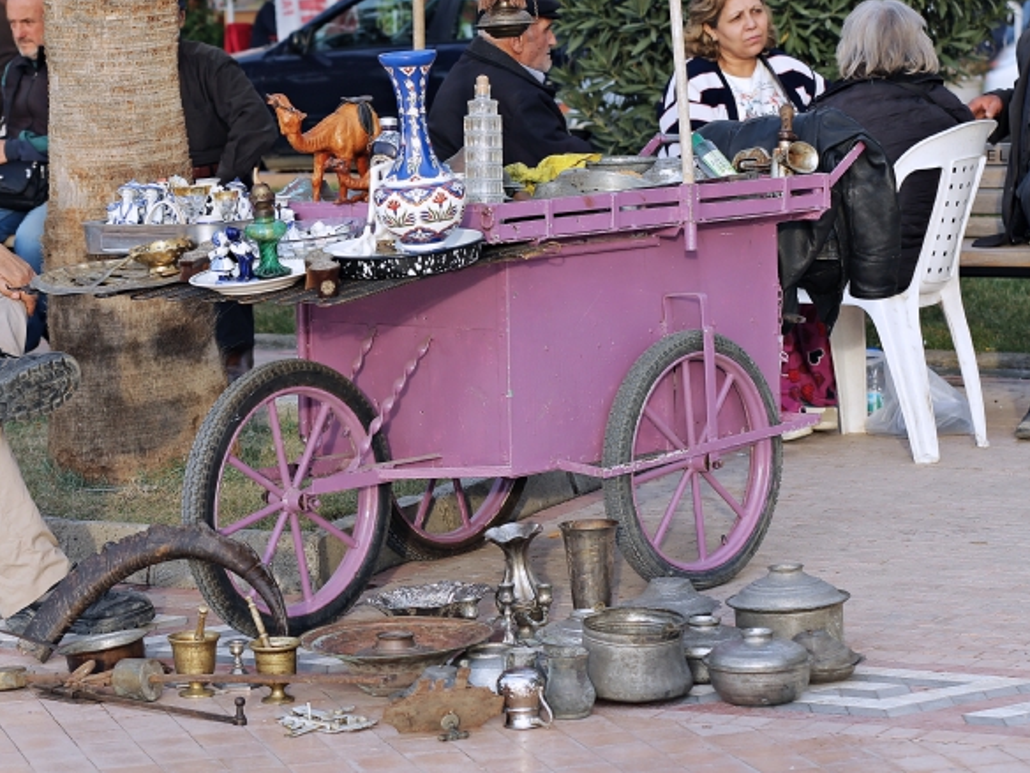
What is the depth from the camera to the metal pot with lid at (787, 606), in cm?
541.4
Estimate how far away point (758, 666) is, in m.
5.24
